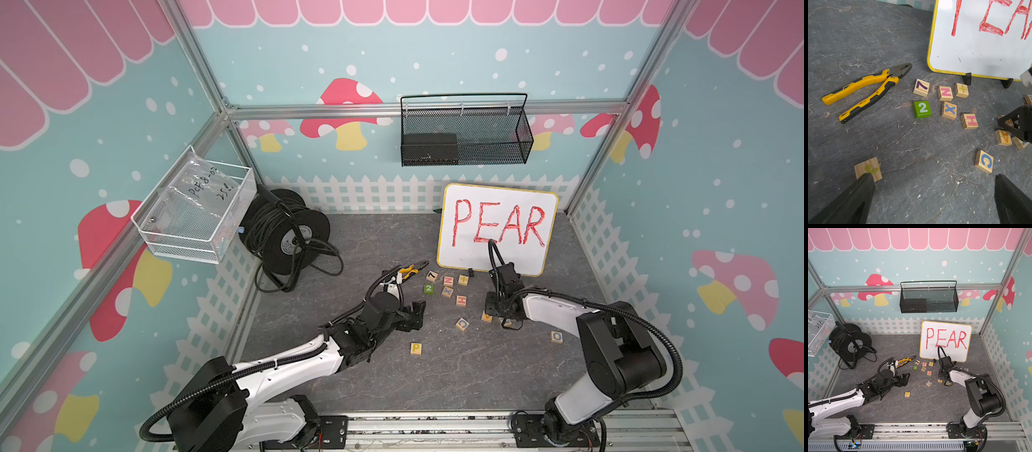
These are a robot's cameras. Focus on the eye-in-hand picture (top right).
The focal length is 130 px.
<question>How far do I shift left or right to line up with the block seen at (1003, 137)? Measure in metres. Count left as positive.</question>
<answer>-0.157</answer>
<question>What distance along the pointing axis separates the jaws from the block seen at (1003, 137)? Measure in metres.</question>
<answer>0.174</answer>
